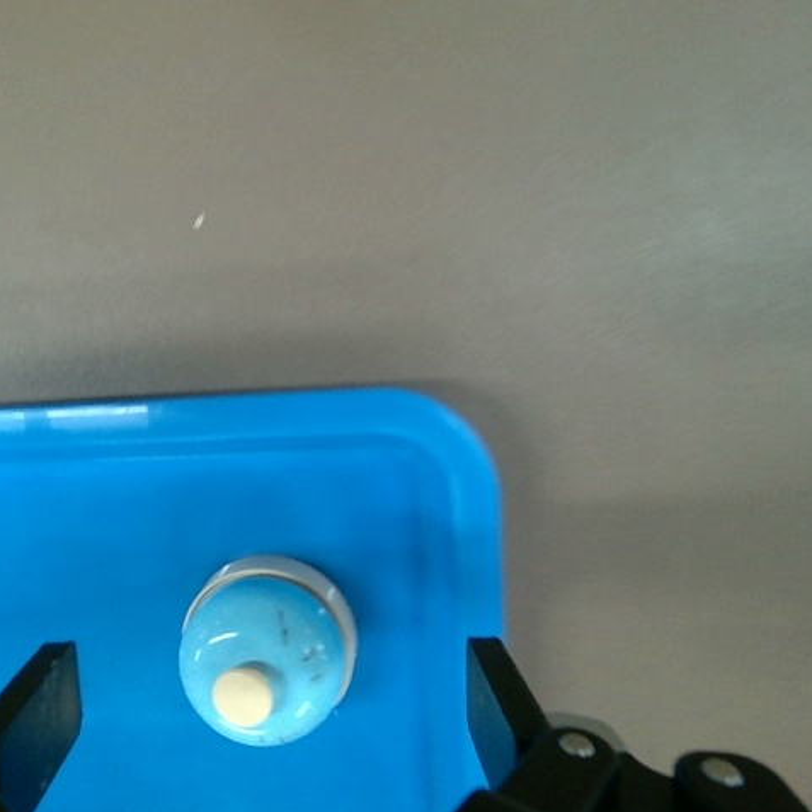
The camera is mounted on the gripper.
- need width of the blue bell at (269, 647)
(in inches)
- It's about 2.5 inches across.
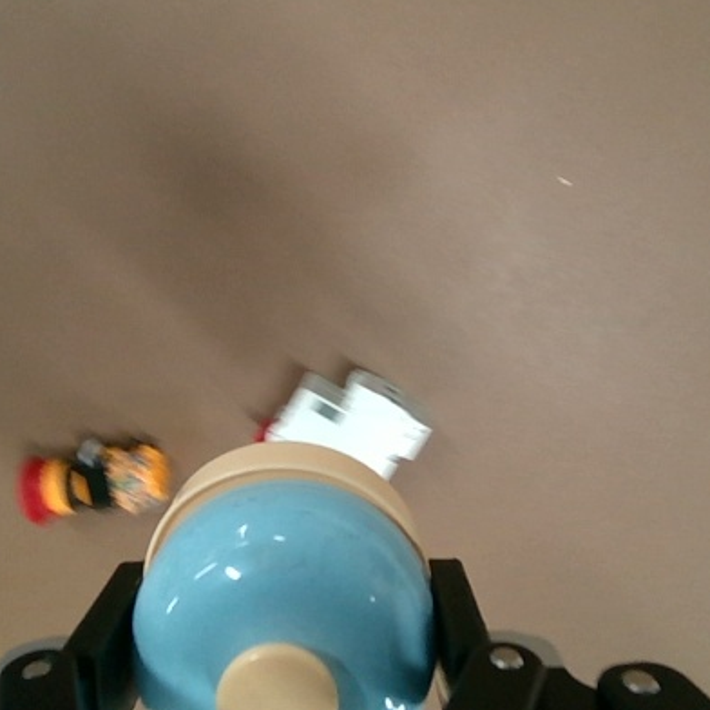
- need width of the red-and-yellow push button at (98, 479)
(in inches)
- It's about 1.6 inches across.
